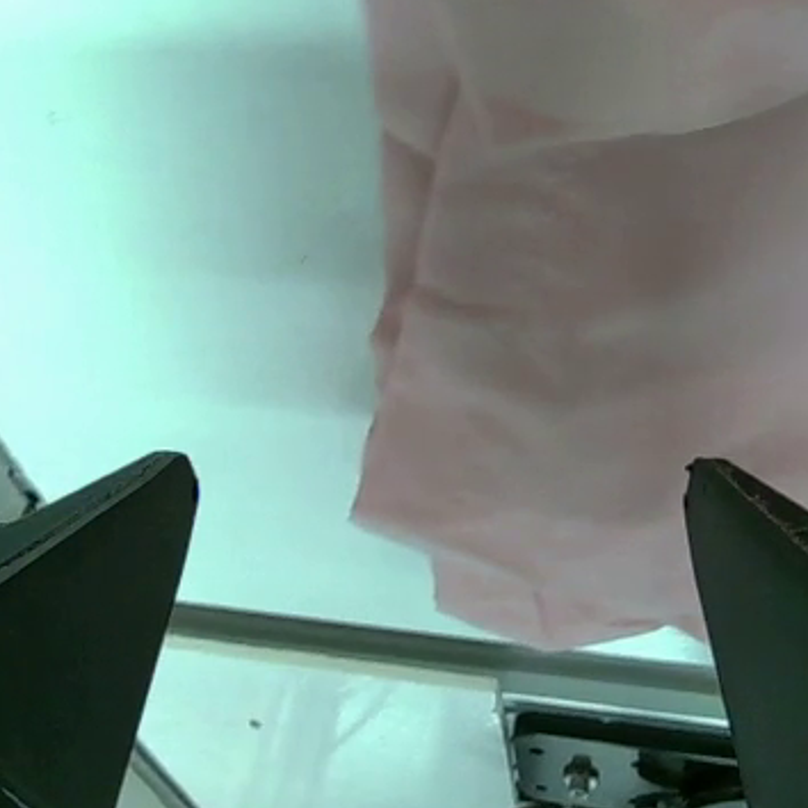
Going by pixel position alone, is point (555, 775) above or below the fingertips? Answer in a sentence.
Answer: Point (555, 775) appears below the fingertips in the camera image.
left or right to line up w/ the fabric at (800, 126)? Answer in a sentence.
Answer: To reach the fabric at (800, 126), the hand has to go right.
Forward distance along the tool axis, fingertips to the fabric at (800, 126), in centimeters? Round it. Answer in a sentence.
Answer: The gripper's remaining advance to be level with the fabric at (800, 126) is 5 cm.
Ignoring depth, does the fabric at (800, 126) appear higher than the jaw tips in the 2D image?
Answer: Yes.
